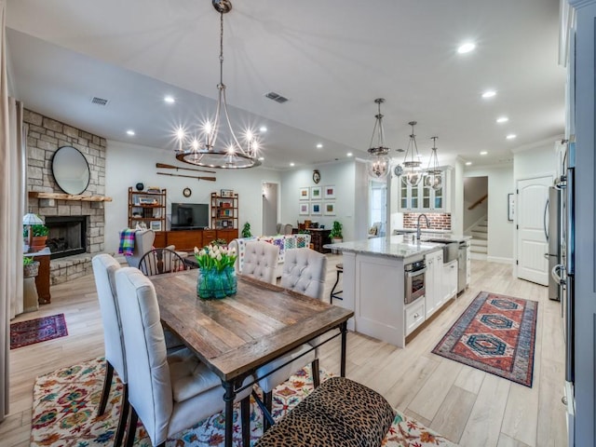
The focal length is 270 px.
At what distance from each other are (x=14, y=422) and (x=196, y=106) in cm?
387

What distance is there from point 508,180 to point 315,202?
5421 mm

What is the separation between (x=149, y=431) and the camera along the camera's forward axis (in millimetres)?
1192

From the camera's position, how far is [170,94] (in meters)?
3.68

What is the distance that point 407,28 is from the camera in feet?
6.57

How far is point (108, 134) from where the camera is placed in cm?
582

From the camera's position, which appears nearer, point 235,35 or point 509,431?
point 509,431

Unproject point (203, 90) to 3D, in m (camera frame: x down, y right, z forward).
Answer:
(-1.48, -1.05, 3.03)

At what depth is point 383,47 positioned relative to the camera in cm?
225

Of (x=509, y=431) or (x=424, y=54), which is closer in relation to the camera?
(x=509, y=431)

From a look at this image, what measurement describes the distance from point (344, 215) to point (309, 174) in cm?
198

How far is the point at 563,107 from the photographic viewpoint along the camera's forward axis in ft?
11.5

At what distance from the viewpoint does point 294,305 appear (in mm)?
1781

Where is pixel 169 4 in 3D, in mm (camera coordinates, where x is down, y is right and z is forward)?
(-1444, -843, 1790)

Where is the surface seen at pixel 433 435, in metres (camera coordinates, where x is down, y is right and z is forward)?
(1.31, 0.83, 1.67)

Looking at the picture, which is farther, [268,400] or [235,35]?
[235,35]

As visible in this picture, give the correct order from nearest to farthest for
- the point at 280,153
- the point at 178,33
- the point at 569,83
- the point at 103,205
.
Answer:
the point at 569,83 < the point at 178,33 < the point at 103,205 < the point at 280,153

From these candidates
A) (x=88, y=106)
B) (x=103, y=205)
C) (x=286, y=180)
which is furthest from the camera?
(x=286, y=180)

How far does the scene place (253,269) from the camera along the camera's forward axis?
2.63 metres

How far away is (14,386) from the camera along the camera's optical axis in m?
2.11

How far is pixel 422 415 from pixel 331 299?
1943 millimetres

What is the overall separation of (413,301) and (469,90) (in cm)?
241

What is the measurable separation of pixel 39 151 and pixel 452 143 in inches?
297
